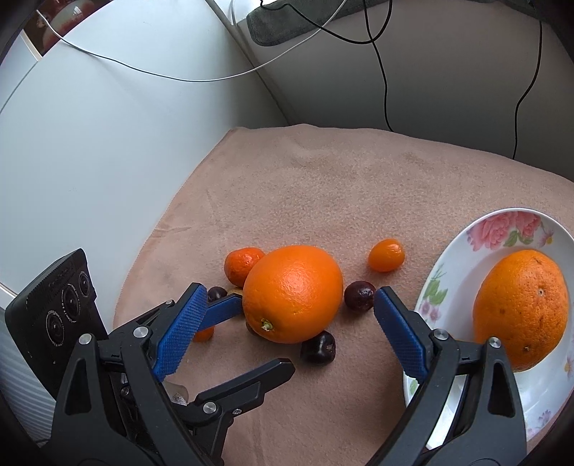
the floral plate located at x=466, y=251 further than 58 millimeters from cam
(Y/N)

Y

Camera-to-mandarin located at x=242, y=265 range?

approximately 181 millimeters

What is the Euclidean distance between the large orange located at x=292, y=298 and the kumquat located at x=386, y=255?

approximately 76 millimeters

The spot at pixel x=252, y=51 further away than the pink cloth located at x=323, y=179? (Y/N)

Y

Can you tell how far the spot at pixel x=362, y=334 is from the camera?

approximately 140 millimeters

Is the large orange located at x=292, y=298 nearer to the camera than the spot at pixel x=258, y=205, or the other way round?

the large orange located at x=292, y=298

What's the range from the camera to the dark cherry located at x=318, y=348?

approximately 132 millimeters

